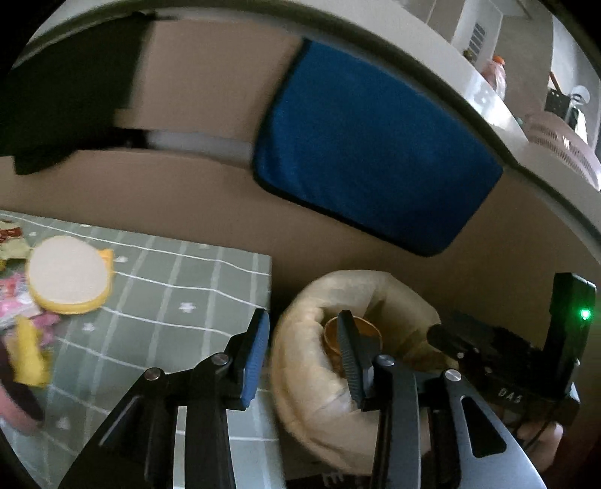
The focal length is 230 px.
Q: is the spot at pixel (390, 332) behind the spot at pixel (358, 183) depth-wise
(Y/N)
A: Y
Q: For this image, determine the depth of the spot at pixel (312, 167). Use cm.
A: 23.9 cm
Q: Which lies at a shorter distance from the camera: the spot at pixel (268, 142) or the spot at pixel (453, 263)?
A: the spot at pixel (268, 142)
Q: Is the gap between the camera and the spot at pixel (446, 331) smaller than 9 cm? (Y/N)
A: N
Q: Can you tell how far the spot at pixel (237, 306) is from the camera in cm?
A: 23.5 cm
